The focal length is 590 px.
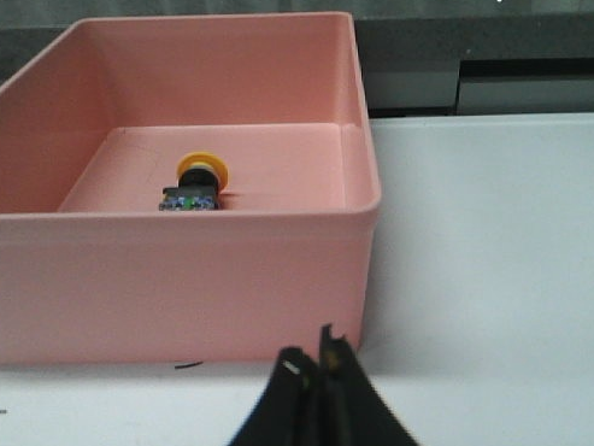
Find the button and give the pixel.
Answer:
(195,185)

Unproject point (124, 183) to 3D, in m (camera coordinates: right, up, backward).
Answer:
(-0.140, 0.032, -0.487)

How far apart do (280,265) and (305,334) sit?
1.98 inches

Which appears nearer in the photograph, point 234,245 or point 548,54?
point 234,245

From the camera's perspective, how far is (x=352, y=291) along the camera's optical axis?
0.960 ft

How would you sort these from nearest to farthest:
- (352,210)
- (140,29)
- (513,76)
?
(352,210) → (140,29) → (513,76)

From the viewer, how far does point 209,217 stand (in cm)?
26.4

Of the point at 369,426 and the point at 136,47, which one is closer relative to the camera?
the point at 369,426

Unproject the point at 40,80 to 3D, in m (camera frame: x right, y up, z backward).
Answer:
(-0.188, 0.105, -0.443)

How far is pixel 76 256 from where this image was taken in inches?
10.94

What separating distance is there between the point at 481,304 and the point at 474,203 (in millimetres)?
117

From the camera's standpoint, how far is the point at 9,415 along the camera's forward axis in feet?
0.997

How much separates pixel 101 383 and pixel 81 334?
0.096ft

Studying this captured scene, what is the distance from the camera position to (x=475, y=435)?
281 mm

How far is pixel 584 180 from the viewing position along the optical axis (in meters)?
0.471

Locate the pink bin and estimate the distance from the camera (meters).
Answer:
(154, 273), 0.284 meters

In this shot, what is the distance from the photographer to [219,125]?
57.2cm

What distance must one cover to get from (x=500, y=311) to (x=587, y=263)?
8.0 cm

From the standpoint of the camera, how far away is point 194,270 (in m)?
0.283
